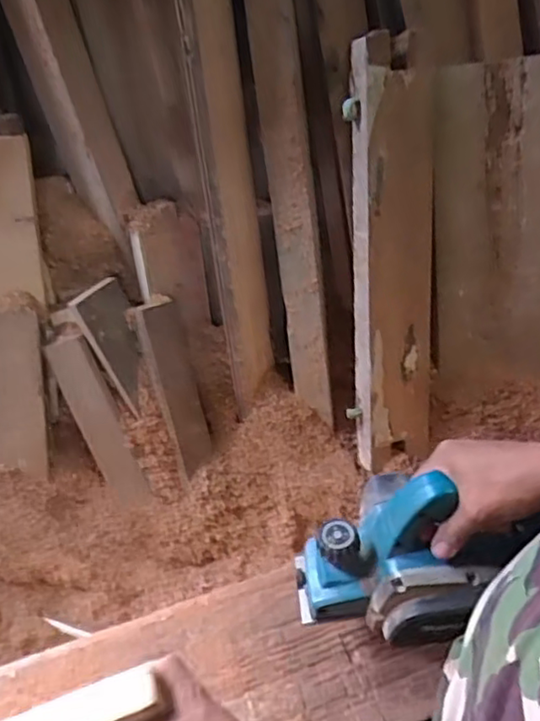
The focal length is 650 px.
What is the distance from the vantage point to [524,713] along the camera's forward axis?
0.33 m

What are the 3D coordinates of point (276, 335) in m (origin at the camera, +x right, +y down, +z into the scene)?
(0.014, -0.056, 1.410)

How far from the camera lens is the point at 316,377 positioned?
1.31 metres

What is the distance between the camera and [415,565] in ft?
1.98

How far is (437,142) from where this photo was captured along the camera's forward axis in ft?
3.79

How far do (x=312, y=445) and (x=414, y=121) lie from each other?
64.3 centimetres

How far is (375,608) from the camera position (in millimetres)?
624

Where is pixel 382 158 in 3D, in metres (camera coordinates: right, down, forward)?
(0.194, -0.348, 1.111)

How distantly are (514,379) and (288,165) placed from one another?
65.7 centimetres

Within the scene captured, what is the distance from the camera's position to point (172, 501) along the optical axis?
4.328 ft

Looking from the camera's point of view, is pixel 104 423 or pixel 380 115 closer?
pixel 380 115

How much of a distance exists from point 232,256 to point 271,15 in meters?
0.42

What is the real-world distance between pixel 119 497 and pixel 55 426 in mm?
194

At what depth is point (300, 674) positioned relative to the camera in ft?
2.27

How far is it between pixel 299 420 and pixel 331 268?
31.5 centimetres

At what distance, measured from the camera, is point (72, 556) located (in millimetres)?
1287

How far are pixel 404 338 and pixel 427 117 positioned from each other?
392mm

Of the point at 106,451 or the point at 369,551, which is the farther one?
the point at 106,451

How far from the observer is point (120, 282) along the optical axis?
1.26 m

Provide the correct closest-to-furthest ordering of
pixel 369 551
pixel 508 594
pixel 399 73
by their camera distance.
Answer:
pixel 508 594
pixel 369 551
pixel 399 73

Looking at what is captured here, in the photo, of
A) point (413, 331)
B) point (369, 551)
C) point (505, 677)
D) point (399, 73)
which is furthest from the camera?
point (413, 331)

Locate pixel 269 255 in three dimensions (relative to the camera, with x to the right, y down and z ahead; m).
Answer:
(-0.002, -0.218, 1.342)

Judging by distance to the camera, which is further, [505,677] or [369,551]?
[369,551]
